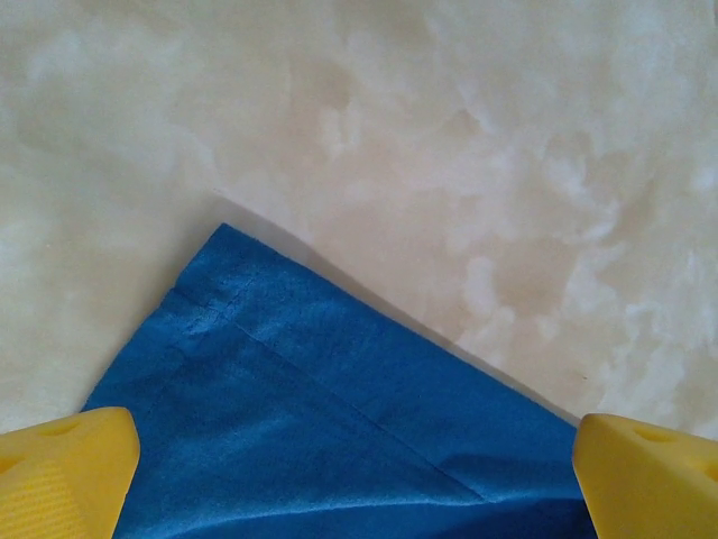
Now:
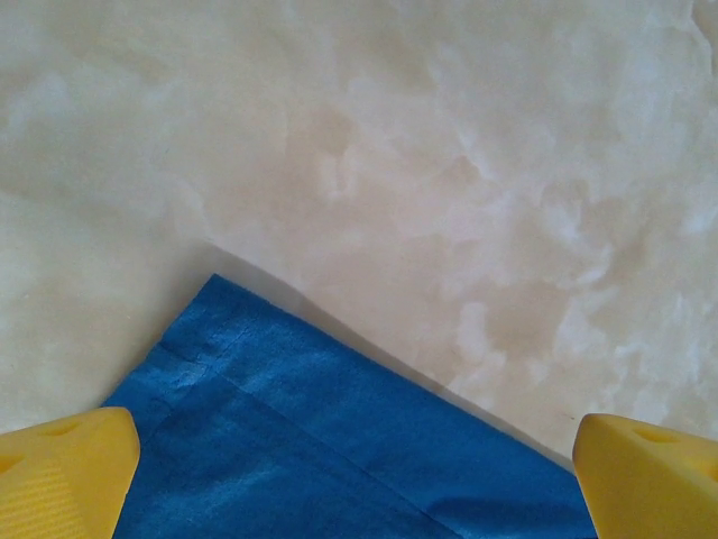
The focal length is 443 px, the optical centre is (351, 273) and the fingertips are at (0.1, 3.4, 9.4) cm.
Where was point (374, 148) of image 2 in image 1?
[376, 102]
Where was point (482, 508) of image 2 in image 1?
[495, 464]
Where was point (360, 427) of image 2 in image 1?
[371, 379]
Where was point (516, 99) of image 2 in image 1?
[515, 51]
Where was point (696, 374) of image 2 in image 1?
[711, 335]
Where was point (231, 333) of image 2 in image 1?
[241, 280]
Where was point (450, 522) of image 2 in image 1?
[463, 477]
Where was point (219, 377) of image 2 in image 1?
[230, 325]
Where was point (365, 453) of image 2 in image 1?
[376, 405]
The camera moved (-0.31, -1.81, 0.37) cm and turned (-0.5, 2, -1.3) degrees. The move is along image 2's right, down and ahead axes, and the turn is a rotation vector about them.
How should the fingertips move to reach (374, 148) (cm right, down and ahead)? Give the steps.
In image 1: (376, 102)
Lens distortion: small
Corrected for the turn = (376, 102) rotated by (0.5, -2, 1.3) degrees = (364, 98)
Parallax in y = 98 - 148 = -50 px
Pixels from centre = 98 - 273 = -175 px
Depth = (focal length * move down - pixels from centre * move ahead) / parallax = (443 * (-1.81) - (-175) * 0.37) / (-50) = (-801.83 - (-64.75)) / (-50) = -737.08 / (-50) = 14.7 cm
Right of the camera = (x - centre x) * depth / focal length = (374 - 351) * 14.7 / 443 = 0.8 cm
Down from the camera = (y - centre y) * depth / focal length = (148 - 273) * 14.7 / 443 = -4.1 cm
Offset = (right, down, depth) - fingertips = (0.8, -4.1, 14.7) - (0.1, 3.4, 9.4) = (0.7, -7.5, 5.3) cm
Between the fingers? no
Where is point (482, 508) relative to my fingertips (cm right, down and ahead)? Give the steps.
In image 1: (495, 464)
Lens distortion: small
Corrected for the turn = (495, 464) rotated by (0.5, -2, 1.3) degrees = (473, 460)
Parallax in y = 460 - 508 = -48 px
Pixels from centre = 460 - 273 = 187 px
Depth = (focal length * move down - pixels from centre * move ahead) / parallax = (443 * (-1.81) - 187 * 0.37) / (-48) = (-801.83 - 69.19) / (-48) = -871.02 / (-48) = 18.1 cm
Right of the camera = (x - centre x) * depth / focal length = (482 - 351) * 18.1 / 443 = 5.4 cm
Down from the camera = (y - centre y) * depth / focal length = (508 - 273) * 18.1 / 443 = 9.6 cm
Offset = (right, down, depth) - fingertips = (5.4, 9.6, 18.1) - (0.1, 3.4, 9.4) = (5.3, 6.2, 8.7) cm
Between the fingers? no
